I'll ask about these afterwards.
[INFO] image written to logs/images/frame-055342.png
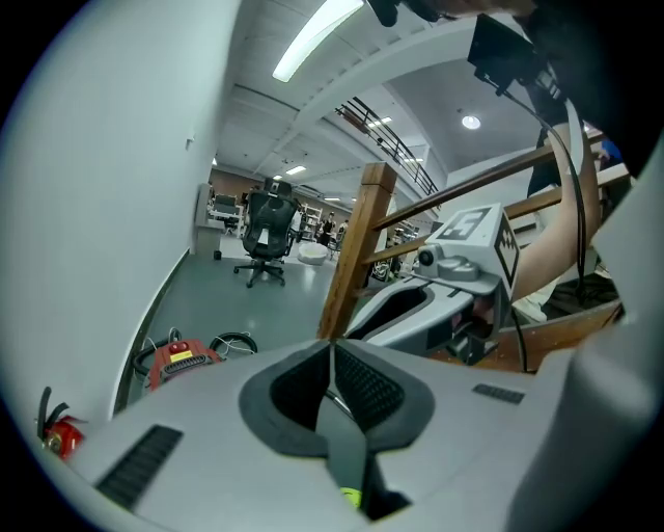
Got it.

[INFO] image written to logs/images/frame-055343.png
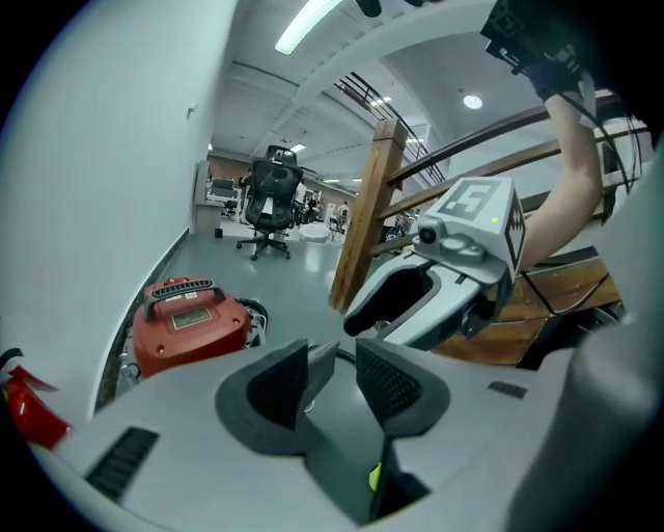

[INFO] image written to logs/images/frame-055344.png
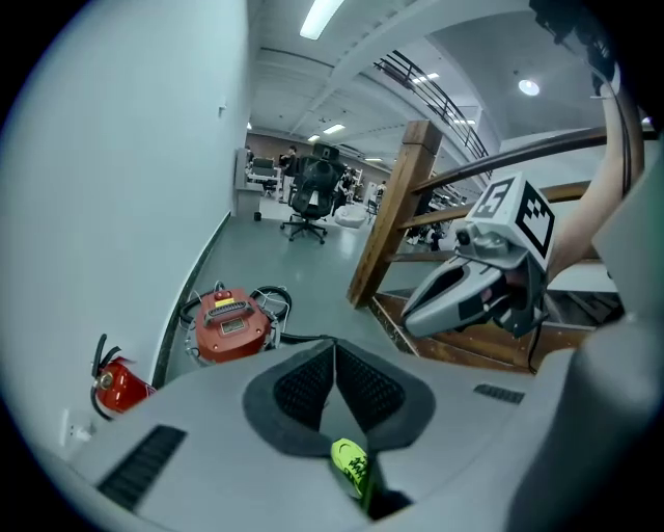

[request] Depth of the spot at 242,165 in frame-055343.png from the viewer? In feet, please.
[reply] 16.2 ft
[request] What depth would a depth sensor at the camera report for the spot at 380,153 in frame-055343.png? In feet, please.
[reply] 2.5 ft
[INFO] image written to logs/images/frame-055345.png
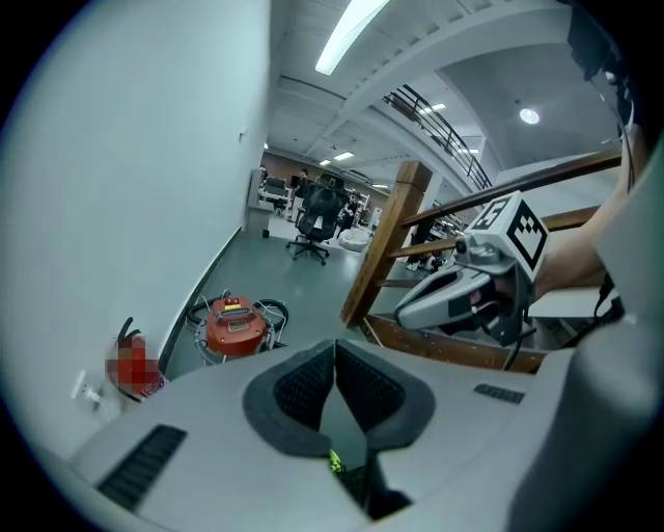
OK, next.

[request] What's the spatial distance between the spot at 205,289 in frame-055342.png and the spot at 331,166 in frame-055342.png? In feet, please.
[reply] 14.3 ft
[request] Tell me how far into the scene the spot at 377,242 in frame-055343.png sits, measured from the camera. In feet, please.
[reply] 3.1 ft
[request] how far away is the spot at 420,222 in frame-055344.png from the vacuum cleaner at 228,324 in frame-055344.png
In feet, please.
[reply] 3.0 ft
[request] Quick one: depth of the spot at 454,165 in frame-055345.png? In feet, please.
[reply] 9.2 ft
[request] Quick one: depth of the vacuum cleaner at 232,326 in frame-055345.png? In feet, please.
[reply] 1.5 ft
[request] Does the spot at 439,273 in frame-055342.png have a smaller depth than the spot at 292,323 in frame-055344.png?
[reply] yes
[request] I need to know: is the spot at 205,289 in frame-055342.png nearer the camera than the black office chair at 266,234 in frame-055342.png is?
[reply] yes
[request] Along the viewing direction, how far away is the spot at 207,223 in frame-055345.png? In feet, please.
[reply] 3.4 ft
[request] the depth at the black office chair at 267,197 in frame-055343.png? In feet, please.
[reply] 4.9 ft
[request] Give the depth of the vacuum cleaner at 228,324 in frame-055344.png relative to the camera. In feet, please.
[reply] 1.2 ft
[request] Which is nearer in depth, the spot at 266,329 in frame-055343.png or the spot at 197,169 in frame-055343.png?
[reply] the spot at 266,329 in frame-055343.png
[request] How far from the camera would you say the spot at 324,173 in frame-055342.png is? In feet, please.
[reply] 15.3 ft
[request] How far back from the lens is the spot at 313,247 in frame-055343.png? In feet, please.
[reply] 9.2 ft
